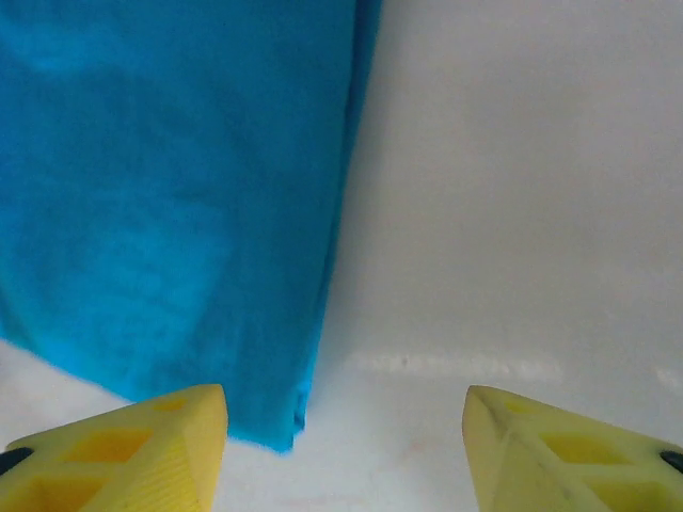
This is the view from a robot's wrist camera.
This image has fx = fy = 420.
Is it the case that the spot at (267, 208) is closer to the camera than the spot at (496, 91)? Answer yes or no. No
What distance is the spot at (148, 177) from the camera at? I'd say 0.139 meters.
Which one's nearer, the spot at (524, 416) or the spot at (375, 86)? The spot at (524, 416) is the nearer one.
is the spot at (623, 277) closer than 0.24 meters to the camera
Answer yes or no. Yes
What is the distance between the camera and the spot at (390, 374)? The camera is 0.148 meters from the spot at (390, 374).
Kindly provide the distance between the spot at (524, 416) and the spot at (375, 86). That's roughly 0.091 meters.
